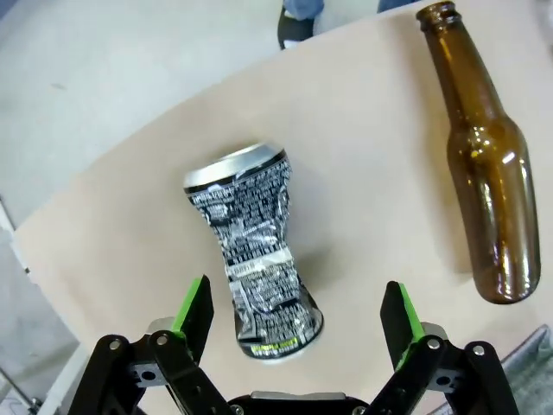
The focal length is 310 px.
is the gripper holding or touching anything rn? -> No, the gripper is open and empty.
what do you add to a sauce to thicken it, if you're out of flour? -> a cornstarch slurry
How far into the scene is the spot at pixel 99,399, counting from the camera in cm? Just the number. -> 7.1
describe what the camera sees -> A crushed black and white can and a brown glass bottle lie on a light tabletop, with an open black and green gripper at the bottom and part of a person's foot at the top.
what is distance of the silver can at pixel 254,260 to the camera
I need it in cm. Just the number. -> 14.8
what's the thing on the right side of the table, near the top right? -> a brown glass bottle
